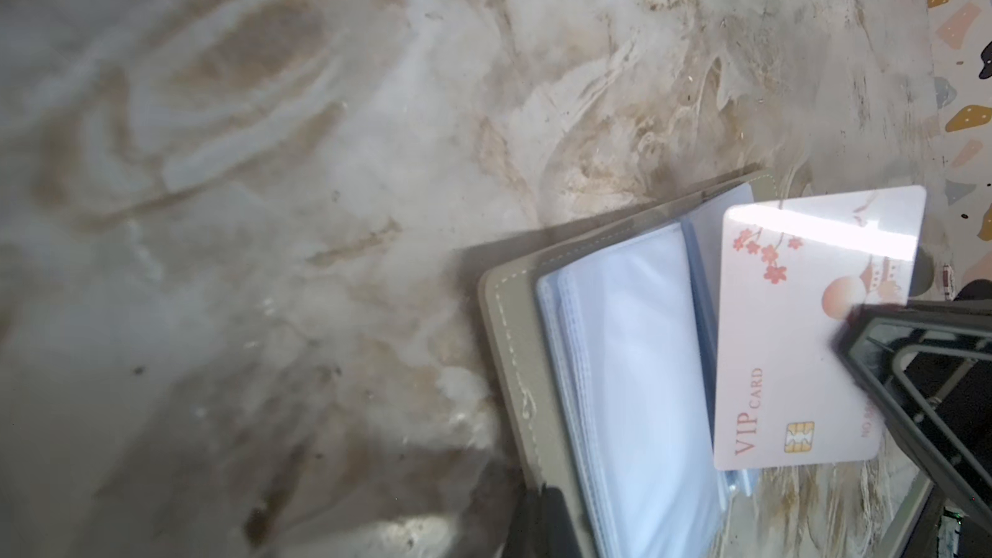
Can you tell me the distance from the gripper's fingers to the open holder @ (511, 351)? A rough figure will do. Tell me briefly.
=> The distance from the fingertips to the open holder @ (511, 351) is 4 centimeters.
